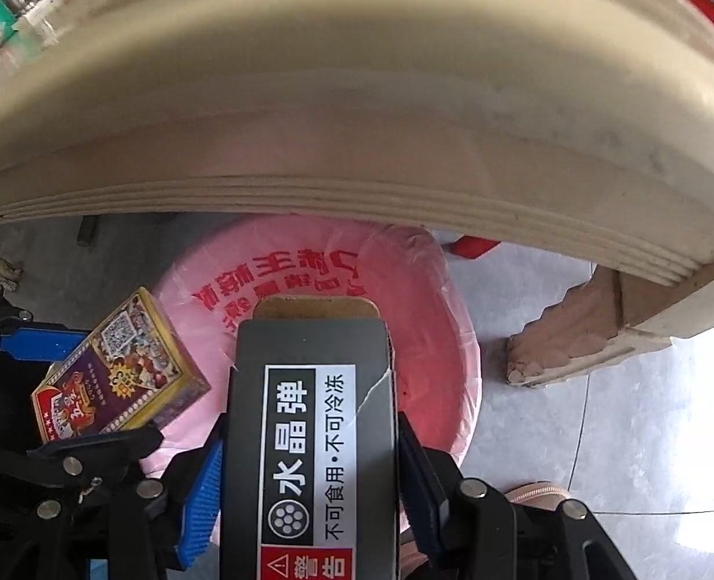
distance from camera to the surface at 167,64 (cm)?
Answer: I'd say 7.1 cm.
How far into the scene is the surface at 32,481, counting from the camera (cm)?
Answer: I'd estimate 5.9 cm.
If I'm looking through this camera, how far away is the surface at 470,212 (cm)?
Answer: Maybe 13.7 cm.
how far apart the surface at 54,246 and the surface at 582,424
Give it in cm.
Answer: About 114.0 cm.
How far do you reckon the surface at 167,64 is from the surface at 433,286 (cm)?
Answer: I get 19.8 cm.
